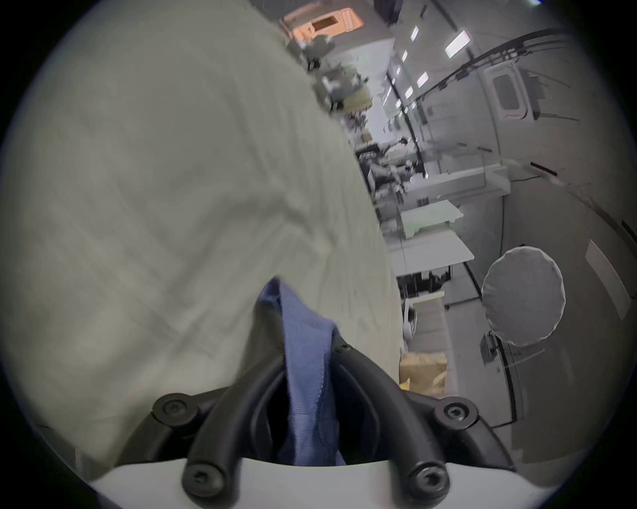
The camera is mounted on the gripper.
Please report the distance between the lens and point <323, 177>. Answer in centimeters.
39.4
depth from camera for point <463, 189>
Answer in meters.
4.830
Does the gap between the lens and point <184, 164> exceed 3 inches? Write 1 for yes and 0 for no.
1
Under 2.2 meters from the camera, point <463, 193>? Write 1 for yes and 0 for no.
0
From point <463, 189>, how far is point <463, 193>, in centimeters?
15.9
